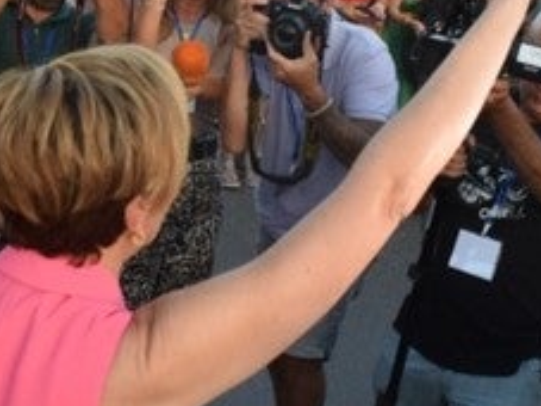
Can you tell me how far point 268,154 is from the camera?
377 centimetres

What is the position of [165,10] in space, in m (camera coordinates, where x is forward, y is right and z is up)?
(3.83, -0.37, 0.67)

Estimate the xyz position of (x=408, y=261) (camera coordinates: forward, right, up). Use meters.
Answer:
(6.14, 0.76, -0.32)

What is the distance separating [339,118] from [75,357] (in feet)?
5.93

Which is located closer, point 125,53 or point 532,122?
point 125,53

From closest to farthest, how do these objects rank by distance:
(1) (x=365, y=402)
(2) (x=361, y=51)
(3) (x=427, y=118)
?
(3) (x=427, y=118), (2) (x=361, y=51), (1) (x=365, y=402)

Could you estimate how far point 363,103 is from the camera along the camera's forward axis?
3.51m

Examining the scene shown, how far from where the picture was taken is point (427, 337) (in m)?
3.17

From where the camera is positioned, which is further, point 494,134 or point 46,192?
point 494,134

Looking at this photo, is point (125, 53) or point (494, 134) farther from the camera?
point (494, 134)

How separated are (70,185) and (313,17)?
1602mm

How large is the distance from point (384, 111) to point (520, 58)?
2.72 ft

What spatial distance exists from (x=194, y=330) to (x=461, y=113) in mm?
464

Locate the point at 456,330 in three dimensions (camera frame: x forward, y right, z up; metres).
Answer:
(3.11, 0.52, -0.35)

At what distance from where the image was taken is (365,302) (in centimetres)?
559

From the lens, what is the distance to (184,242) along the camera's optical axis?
333 cm

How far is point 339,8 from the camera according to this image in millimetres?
6341

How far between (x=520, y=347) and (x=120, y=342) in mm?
1850

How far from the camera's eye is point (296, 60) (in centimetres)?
296

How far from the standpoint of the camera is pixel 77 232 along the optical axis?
5.08 ft

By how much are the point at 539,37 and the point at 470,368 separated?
3.08ft

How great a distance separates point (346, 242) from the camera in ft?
4.74

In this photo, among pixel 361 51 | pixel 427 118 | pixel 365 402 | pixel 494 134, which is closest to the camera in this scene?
pixel 427 118
